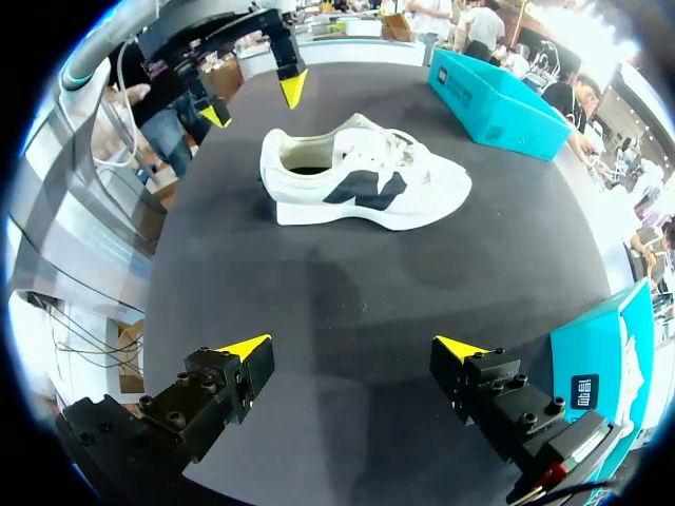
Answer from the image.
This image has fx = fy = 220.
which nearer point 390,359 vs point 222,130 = Point 390,359
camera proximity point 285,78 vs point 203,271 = Point 285,78
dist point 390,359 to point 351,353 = 4.5 cm
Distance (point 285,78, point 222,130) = 41.3 cm
